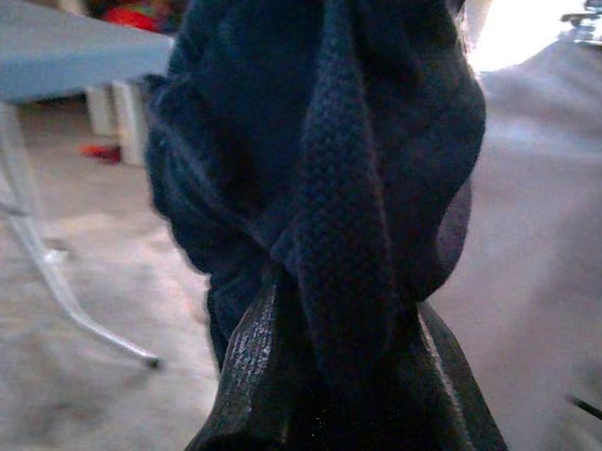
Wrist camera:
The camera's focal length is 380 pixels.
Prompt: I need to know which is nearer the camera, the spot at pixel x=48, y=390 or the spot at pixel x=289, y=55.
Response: spot at pixel x=289, y=55

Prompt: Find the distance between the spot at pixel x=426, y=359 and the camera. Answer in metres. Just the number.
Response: 0.060

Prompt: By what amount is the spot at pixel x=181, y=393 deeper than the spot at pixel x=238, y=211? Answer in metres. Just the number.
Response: 0.758

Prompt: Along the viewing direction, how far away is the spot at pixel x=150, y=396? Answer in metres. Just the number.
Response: 0.832

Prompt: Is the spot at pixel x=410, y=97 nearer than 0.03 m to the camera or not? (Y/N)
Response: N

